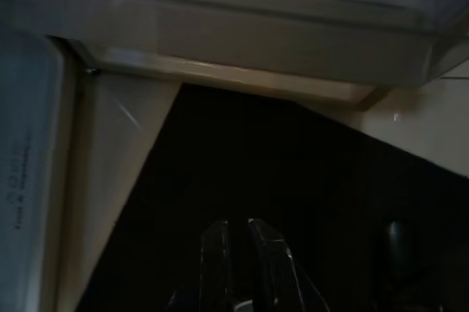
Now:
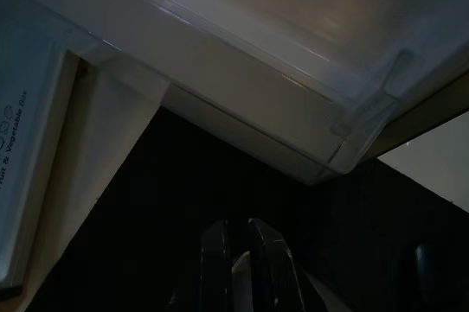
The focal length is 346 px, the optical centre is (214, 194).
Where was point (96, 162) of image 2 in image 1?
[109, 185]
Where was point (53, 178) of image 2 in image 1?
[67, 207]
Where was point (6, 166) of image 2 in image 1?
[22, 204]
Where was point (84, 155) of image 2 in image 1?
[95, 179]
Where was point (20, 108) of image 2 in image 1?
[27, 142]
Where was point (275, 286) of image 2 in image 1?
on the gripper
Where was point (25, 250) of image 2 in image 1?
[51, 285]
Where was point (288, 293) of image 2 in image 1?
on the gripper
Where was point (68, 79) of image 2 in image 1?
[70, 104]
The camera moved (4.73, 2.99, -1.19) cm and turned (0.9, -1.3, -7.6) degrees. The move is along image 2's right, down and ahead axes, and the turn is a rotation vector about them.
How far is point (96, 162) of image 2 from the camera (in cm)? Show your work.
In image 1: (109, 185)
Lens distortion: small
Corrected for the turn = (109, 185) rotated by (-0.9, 1.3, 7.6) degrees = (119, 177)
Parallax in x = 119 - 96 = 23 px
Pixels from centre = 119 - 214 = -95 px
Depth = (focal length * move right - pixels from centre * move ahead) / parallax = (346 * 4.73 - (-95) * (-1.19)) / 23 = (1636.58 - 113.05) / 23 = 1523.53 / 23 = 66.2 cm
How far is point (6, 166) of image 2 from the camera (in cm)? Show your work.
In image 1: (22, 204)
Lens distortion: small
Corrected for the turn = (22, 204) rotated by (-0.9, 1.3, 7.6) degrees = (32, 185)
Parallax in x = 32 - 6 = 26 px
Pixels from centre = 32 - 214 = -182 px
Depth = (focal length * move right - pixels from centre * move ahead) / parallax = (346 * 4.73 - (-182) * (-1.19)) / 26 = (1636.58 - 216.58) / 26 = 1420 / 26 = 54.6 cm
